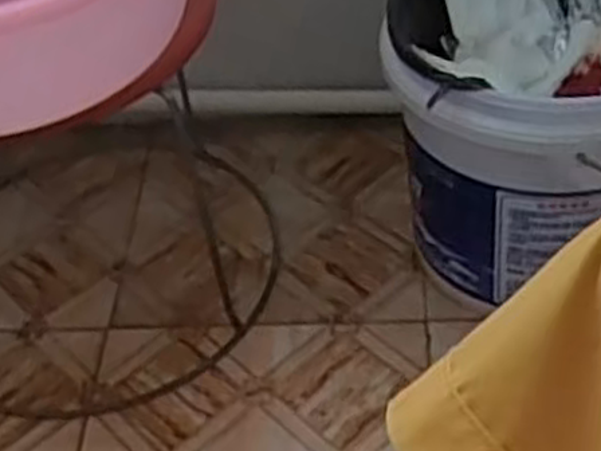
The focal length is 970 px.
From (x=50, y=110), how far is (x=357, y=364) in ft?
1.179

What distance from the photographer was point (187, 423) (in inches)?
32.36

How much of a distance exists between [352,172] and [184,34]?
36.8cm

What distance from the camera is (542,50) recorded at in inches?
34.76

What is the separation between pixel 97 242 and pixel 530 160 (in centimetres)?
46.5

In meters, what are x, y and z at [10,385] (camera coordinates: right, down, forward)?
(-0.260, 0.143, 0.861)

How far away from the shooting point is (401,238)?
953mm

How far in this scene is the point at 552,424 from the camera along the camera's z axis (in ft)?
1.335

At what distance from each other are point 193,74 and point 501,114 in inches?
16.25

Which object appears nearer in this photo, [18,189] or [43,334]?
[43,334]

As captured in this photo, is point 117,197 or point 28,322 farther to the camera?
point 117,197

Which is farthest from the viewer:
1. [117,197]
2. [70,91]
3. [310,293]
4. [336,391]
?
[117,197]

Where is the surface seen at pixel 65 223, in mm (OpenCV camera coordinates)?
(-244, -2, 998)

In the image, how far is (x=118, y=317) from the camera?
2.984ft

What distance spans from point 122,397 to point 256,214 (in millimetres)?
240

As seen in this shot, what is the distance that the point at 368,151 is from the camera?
3.391 ft

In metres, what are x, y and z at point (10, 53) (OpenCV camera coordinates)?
(-0.192, -0.114, 0.632)

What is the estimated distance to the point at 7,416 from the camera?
840 mm

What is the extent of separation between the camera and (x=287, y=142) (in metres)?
1.052

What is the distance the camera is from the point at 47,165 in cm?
106.0

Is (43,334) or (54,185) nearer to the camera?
(43,334)

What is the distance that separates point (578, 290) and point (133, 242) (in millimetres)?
654

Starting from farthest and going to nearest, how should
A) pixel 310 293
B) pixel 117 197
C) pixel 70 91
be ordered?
pixel 117 197 → pixel 310 293 → pixel 70 91
